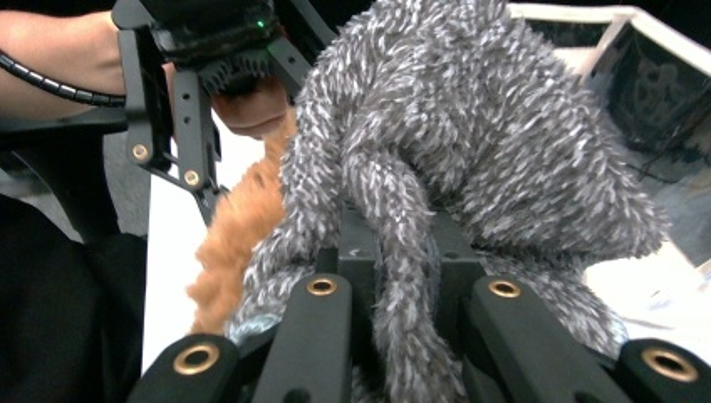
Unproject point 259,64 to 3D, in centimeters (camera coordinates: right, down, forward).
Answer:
(-4.2, -6.1, 16.1)

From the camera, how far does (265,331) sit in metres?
0.07

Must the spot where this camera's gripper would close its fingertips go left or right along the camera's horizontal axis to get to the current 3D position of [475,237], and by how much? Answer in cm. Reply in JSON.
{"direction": "right", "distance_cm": 2.3}

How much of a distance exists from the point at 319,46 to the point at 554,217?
0.12 metres

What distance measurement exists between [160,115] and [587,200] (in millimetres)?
163

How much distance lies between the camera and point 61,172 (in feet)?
1.62

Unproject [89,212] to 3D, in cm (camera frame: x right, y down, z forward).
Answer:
(-41.0, 1.5, 56.0)

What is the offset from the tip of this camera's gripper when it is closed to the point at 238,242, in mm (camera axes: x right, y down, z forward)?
(-52, 7, 24)

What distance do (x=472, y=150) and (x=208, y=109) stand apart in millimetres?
121

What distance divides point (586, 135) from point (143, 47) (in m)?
0.17

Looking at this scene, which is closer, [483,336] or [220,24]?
[483,336]

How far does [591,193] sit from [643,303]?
0.38 meters

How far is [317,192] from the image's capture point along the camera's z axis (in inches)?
3.77

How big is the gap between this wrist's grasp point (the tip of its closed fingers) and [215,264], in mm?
66

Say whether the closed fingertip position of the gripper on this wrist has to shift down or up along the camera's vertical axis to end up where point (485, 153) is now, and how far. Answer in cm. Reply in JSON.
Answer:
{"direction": "up", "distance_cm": 2.1}

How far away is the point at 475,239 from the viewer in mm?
96

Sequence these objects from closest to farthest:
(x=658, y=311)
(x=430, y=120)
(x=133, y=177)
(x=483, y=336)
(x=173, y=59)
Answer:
(x=483, y=336) → (x=430, y=120) → (x=173, y=59) → (x=658, y=311) → (x=133, y=177)

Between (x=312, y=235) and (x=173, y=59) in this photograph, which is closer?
(x=312, y=235)

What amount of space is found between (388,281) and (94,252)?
0.49m

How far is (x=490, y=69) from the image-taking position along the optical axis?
9.1cm

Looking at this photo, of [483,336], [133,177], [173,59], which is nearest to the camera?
[483,336]

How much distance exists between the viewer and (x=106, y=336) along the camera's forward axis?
14.75 inches

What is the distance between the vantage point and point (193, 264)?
371 millimetres

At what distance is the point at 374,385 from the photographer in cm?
7.7

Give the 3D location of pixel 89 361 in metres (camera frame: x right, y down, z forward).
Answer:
(-0.256, 0.154, 0.349)

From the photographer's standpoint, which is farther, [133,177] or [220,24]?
[133,177]

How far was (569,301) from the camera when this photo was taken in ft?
0.29
